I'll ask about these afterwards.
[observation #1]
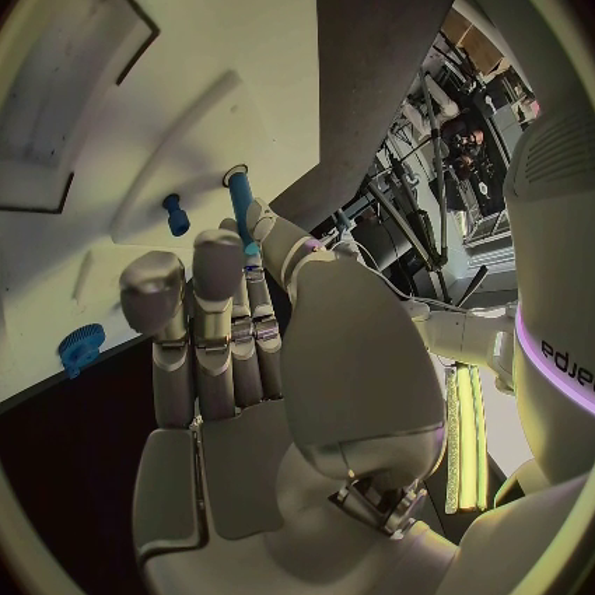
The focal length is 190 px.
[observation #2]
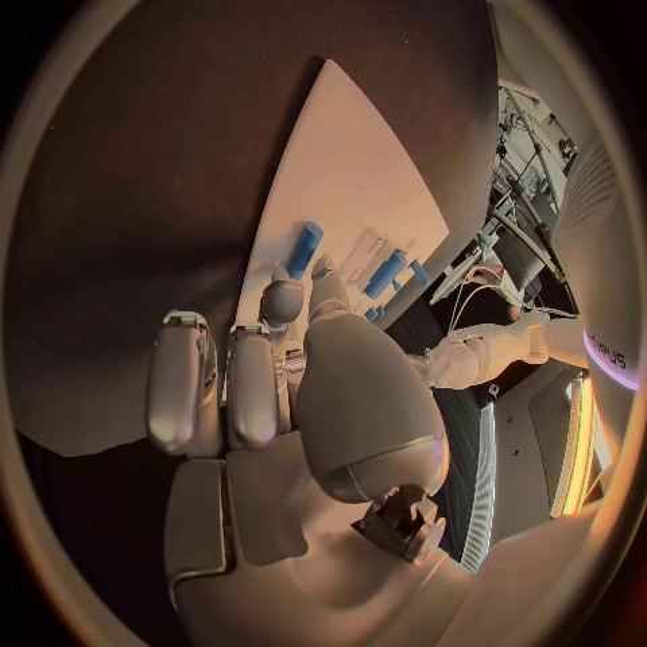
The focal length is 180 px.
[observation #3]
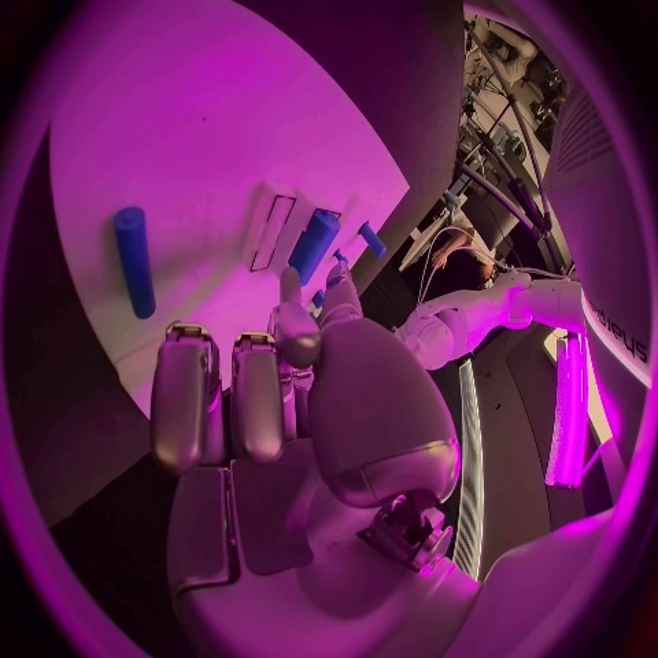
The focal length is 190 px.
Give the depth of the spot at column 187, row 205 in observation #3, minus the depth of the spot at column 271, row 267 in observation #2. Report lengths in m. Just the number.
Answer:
-0.067
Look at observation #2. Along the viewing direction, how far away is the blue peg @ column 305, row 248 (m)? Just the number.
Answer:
0.122
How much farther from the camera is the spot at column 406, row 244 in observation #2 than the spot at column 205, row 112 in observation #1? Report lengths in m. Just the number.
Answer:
0.169
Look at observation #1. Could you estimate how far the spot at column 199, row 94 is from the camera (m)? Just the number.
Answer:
0.061
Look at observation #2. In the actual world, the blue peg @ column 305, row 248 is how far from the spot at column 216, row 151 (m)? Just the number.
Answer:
0.075
